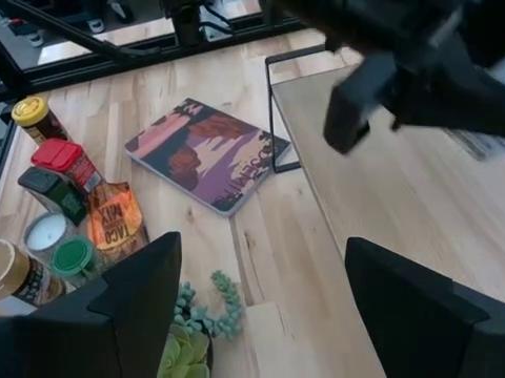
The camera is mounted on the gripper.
**Cutting a taut straight cable from the camera to each object, which object, the succulent at [184, 353] or the maroon book at [201, 147], gets the longer cable?**
The maroon book

**With view-space z negative in front of the camera, would the maroon book at [201, 147] or the succulent at [184, 353] have a z of greater magnitude? Answer the succulent at [184, 353] or the maroon book at [201, 147].**
The maroon book

